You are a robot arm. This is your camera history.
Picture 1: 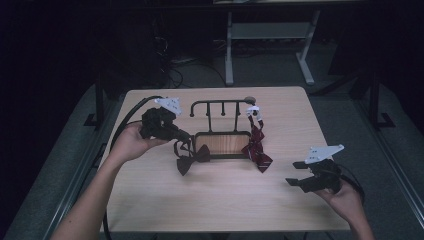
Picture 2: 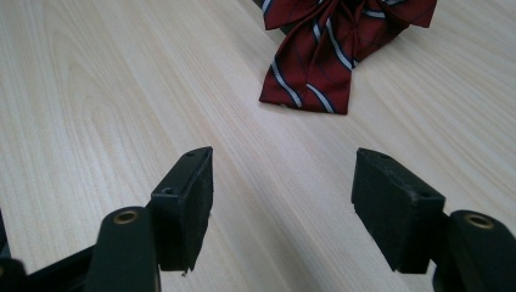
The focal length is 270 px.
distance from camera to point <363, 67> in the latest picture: 20.8 cm
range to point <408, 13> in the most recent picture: 18.8 cm
